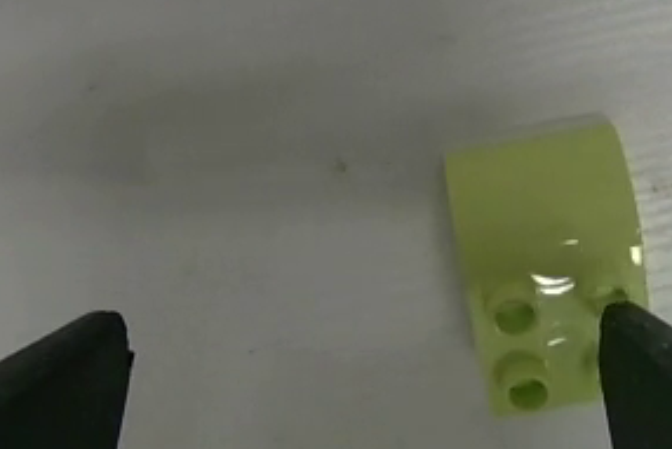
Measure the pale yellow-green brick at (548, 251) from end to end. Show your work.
Physical size ≈ 4.9 cm
Endpoints: (528, 138), (577, 404)
Apparent size = √((577 - 528)² + (404 - 138)²) = 270 px
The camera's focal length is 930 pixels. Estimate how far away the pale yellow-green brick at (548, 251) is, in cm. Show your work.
Depth = focal length · physical size / apparent size = 930 · 4.9 / 270 = 16.9 cm
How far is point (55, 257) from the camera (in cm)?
18.2
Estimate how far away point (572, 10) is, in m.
0.16
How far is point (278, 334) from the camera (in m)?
0.19
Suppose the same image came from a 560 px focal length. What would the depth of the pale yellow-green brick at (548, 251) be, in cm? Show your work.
Depth = focal length · physical size / apparent size = 560 · 4.9 / 270 = 10.2 cm
